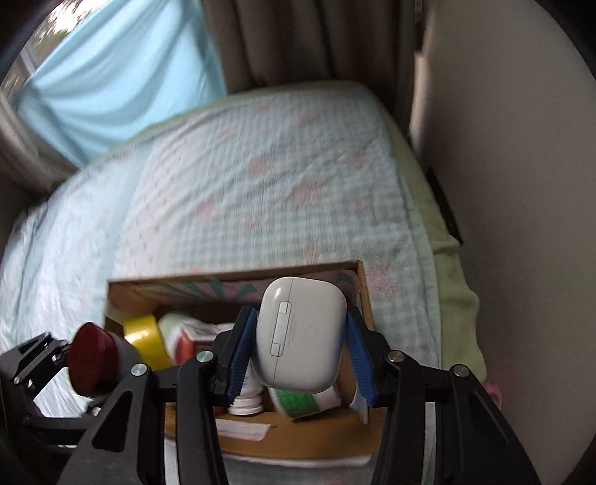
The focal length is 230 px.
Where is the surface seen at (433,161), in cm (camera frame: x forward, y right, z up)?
(52.1, 37.9, 26.1)

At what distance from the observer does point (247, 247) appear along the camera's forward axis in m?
0.318

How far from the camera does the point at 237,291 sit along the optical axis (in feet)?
0.752

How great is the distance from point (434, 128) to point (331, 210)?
1.459 feet

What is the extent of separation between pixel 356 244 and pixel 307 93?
1.337ft

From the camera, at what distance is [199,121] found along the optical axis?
468 mm

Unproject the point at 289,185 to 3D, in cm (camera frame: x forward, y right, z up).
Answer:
(34.8, -1.5, 10.9)

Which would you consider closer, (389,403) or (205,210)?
(389,403)

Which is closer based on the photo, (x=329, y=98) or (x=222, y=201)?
(x=222, y=201)

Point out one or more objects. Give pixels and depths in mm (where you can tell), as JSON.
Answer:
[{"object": "plain wall", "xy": [503, 149]}, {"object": "cardboard box", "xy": [363, 295], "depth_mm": 173}, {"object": "white earbud case", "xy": [301, 337], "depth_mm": 100}, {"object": "blue-and-pink checked bedspread", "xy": [261, 179], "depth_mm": 361}]

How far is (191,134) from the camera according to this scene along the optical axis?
460mm

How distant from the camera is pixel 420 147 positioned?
1.910 ft

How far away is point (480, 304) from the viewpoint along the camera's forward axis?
36.3 centimetres

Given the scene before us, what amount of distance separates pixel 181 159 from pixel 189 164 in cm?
4.0

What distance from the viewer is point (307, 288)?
0.114 m

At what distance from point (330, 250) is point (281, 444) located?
232 mm

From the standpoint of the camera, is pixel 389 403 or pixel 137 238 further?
pixel 137 238

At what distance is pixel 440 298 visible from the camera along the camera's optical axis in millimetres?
247
